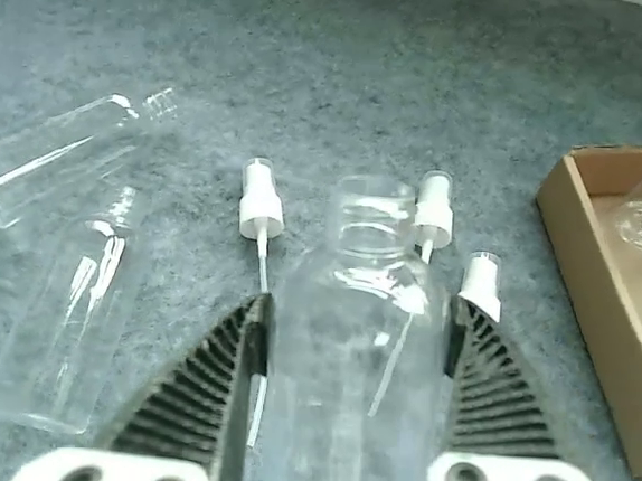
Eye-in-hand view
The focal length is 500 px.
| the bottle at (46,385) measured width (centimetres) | 4.9 |
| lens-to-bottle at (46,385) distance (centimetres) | 22.6 |
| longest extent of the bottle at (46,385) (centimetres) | 12.4 |
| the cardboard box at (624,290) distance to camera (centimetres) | 22.5 |
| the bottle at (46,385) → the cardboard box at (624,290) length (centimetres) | 26.1 |
